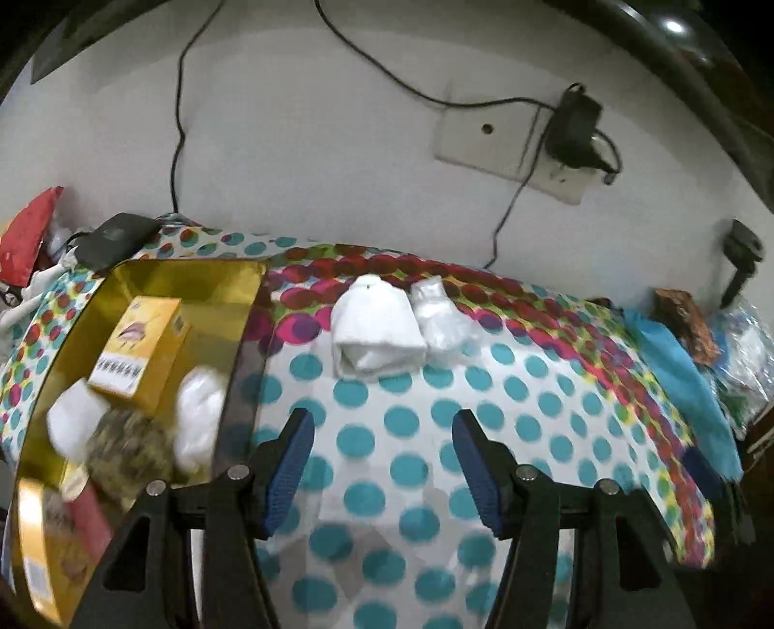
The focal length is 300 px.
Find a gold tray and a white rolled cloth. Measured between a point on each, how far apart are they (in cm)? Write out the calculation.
Gold tray: at (213, 286), depth ~ 21.3 cm
White rolled cloth: at (375, 329), depth ~ 18.7 cm
Offset in the image plane ~ 13.9 cm
Depth offset = 21.3 - 18.7 = 2.6 cm
Distance = sqrt(offset in the image plane**2 + depth offset**2) = sqrt(13.9**2 + 2.6**2) = 14.1 cm
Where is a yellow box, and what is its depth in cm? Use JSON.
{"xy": [141, 351], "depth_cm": 15.2}
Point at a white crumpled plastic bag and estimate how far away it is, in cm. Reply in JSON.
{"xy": [443, 317], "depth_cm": 21.7}
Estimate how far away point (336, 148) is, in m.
0.25
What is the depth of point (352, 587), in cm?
11.9
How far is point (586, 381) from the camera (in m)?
0.24
